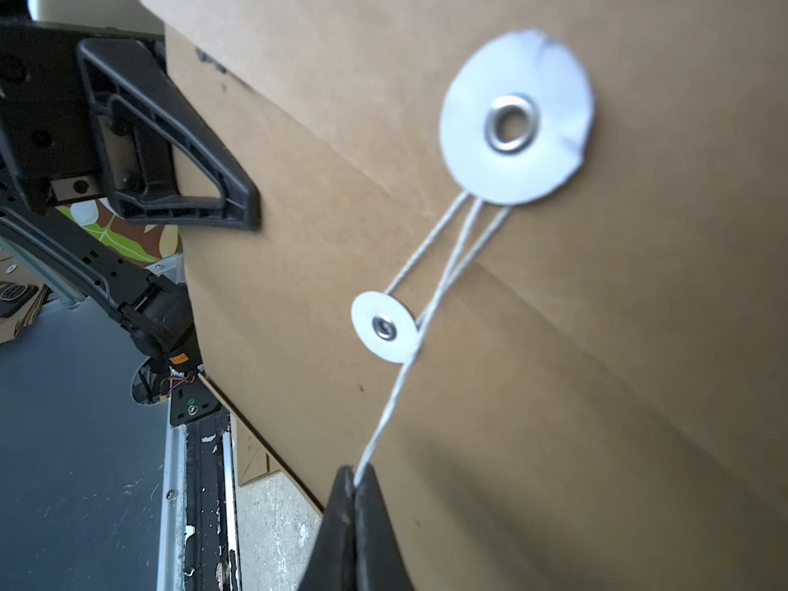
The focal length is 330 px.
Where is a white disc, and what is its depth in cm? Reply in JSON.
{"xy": [523, 77], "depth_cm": 5.1}
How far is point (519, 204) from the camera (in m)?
0.061
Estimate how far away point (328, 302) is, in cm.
11.2
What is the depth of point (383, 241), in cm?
8.6
